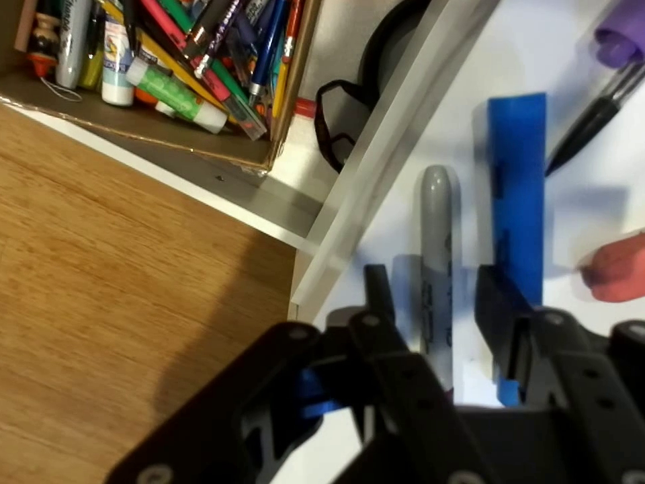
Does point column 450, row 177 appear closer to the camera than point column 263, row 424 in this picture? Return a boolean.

false

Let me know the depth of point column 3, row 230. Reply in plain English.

From where the picture was taken, point column 3, row 230 is about 37.1 inches away.

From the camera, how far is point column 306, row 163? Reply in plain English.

Seen from the camera, point column 306, row 163 lies at a depth of 22.4 inches.

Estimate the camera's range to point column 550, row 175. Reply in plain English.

Relative to the camera, point column 550, row 175 sits at a depth of 6.9 inches.

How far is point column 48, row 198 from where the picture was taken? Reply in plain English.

The camera's distance to point column 48, row 198 comes out to 36.4 inches.

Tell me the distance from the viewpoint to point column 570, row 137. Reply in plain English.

The estimated depth of point column 570, row 137 from the camera is 6.5 inches.

